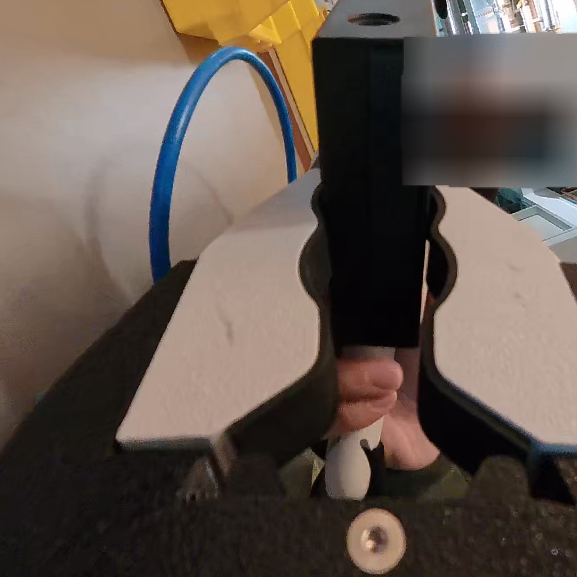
<question>How far back from the lens is the surface at [323, 36]? [inches]</question>
<answer>3.3</answer>
<question>I want to know how far the black switch near [364, 141] is from the camera. [inches]</question>
<answer>3.7</answer>
<question>From the camera, how far is the surface at [542, 564]? [inches]</question>
<answer>1.9</answer>
<question>I want to know how far the surface at [76, 142] is from the camera. [inches]</question>
<answer>7.6</answer>
